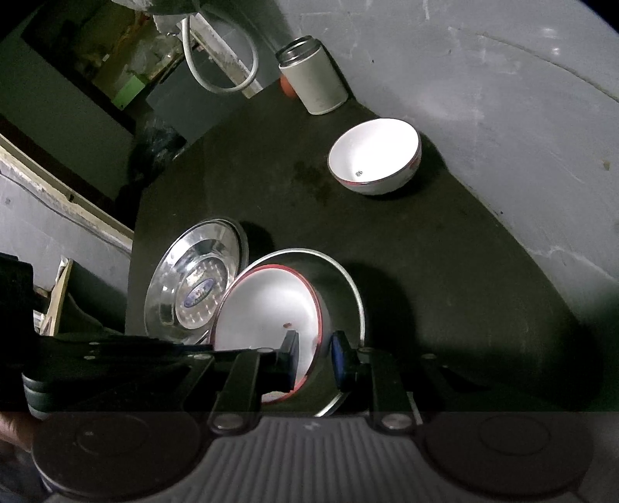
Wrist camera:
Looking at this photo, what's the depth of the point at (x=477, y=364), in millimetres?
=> approx. 160 millimetres
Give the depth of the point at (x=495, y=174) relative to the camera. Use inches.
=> approx. 6.7 inches
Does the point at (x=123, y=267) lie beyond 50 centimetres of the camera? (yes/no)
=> yes
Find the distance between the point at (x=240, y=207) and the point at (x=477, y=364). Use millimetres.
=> approx. 319 millimetres
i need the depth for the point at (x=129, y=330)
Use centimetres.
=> approx. 38.0 centimetres
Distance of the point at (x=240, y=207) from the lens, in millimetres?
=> approx. 360 millimetres
